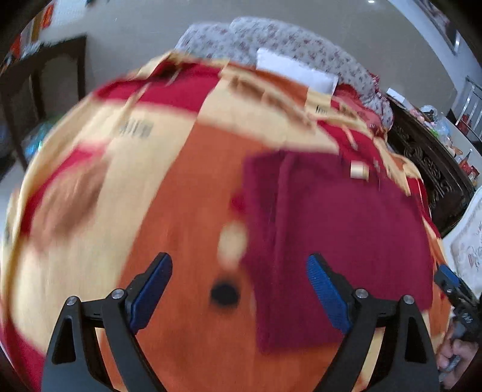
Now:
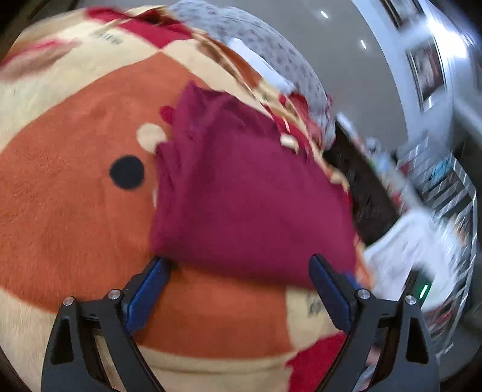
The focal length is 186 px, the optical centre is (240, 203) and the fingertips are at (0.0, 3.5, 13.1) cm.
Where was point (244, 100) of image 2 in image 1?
[305, 142]
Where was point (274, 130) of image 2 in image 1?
[342, 165]
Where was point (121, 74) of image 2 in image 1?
[173, 177]
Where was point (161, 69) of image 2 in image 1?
[209, 145]
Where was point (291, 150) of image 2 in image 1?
[362, 180]
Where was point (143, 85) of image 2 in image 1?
[201, 180]
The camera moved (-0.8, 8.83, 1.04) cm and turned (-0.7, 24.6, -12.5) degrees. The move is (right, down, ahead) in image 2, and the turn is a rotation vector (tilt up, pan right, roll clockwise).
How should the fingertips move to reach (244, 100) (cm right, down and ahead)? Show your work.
Same point in image 1: (305, 142)
Lens distortion: too large to triangulate
Depth ≈ 29.1 cm
Right of the camera ≈ 0.8 cm
Down from the camera ≈ -18.1 cm
Offset = (right, down, depth) − fingertips = (0.8, -18.1, 29.1) − (0.0, 3.5, 13.1) = (0.8, -21.6, 16.0) cm
If I closed now, would that point be between the fingertips? no
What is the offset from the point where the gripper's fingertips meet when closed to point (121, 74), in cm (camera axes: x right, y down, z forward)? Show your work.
Same point in image 1: (173, 177)
Lens distortion: too large to triangulate
Depth ≈ 13.6 cm
Right of the camera ≈ -13.1 cm
Down from the camera ≈ -14.3 cm
Offset = (right, down, depth) − fingertips = (-13.1, -14.3, 13.6) − (0.0, 3.5, 13.1) = (-13.1, -17.8, 0.5) cm
If I closed now, would that point be between the fingertips? no
